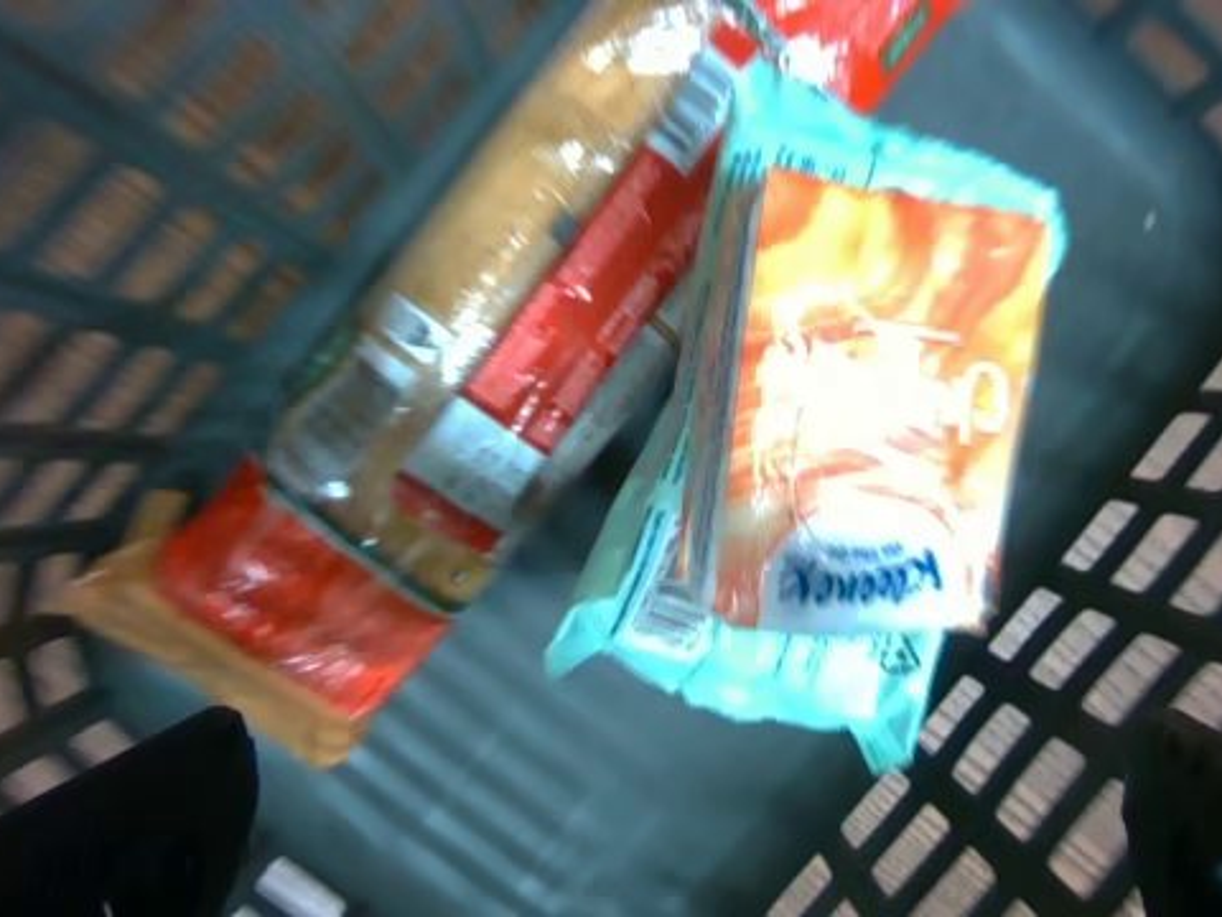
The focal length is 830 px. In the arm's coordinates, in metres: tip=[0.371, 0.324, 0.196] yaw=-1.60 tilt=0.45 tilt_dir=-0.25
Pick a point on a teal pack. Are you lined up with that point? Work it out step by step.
Teal pack: pixel (818, 683)
Going straight down, the gripper lands at: (636, 622)
Gap right in the picture ~ 0.037 m
Gap up in the picture ~ -0.014 m
Picture right, in the arm's axes = (cos(yaw), sin(yaw)) = (cos(-1.60), sin(-1.60)) = (-0.029, -1.000)
Picture up, in the arm's axes = (-sin(yaw), cos(yaw)) = (1.000, -0.029)
Move = gap right * picture right + gap up * picture up = 0.037 * (-0.029, -1.000) + (-0.014) * (1.000, -0.029) = (-0.015, -0.037) m
New position = tip + move = (0.371, 0.324) + (-0.015, -0.037) = (0.356, 0.287) m
Length of the move = sqrt((-0.015)**2 + (-0.037)**2) = 0.040 m
Lined up (within 0.02 m)? 0.040 >= 0.02, so no
